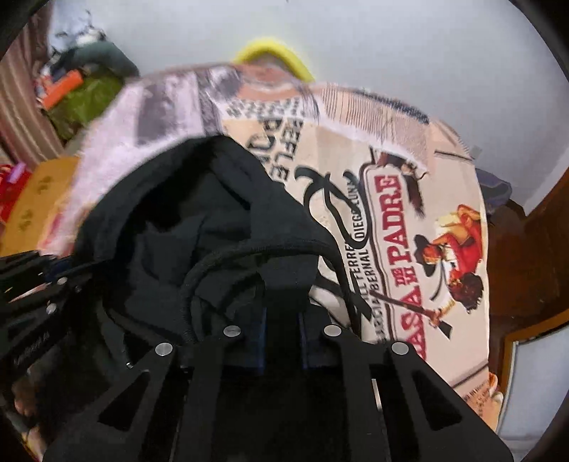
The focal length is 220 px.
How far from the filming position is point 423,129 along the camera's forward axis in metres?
0.290

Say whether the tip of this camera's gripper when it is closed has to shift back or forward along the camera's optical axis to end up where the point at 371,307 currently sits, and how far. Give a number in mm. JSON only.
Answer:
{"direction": "forward", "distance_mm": 71}

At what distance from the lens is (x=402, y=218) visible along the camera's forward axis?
25.6cm

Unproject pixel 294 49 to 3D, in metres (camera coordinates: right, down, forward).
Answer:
(0.076, -0.857, 0.741)

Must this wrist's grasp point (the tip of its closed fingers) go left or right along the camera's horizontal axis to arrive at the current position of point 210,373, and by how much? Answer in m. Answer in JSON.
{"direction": "left", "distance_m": 0.022}

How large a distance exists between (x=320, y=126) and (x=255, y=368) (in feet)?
0.951

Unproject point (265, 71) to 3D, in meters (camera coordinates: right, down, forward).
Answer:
(-0.025, -0.318, 0.341)

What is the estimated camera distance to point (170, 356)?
6.1 centimetres

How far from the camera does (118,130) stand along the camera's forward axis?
0.258 m

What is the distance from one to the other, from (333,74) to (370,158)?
86.8cm

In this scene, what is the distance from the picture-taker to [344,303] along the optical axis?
19.1cm

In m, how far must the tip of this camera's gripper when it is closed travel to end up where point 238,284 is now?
0.032

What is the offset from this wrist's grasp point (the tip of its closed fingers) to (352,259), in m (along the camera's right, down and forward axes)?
(0.081, -0.009, 0.101)

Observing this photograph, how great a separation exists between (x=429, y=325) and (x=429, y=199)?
180 millimetres

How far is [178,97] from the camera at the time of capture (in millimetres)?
287

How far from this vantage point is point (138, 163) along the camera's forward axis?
0.857 feet

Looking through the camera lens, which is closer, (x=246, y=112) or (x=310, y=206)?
(x=310, y=206)

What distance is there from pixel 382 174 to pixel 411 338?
214mm

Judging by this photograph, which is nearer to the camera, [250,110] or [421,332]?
[421,332]

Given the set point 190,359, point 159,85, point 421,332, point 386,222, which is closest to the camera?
point 190,359

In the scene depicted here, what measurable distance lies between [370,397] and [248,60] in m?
1.178

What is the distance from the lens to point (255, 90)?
0.315 m

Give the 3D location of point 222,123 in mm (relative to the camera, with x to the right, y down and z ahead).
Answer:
(-85, -172, 301)

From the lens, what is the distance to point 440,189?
10.63 inches

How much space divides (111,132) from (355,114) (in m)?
0.394

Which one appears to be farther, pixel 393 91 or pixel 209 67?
pixel 393 91

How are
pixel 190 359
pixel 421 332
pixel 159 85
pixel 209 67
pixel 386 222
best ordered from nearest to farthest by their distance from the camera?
1. pixel 190 359
2. pixel 421 332
3. pixel 386 222
4. pixel 159 85
5. pixel 209 67
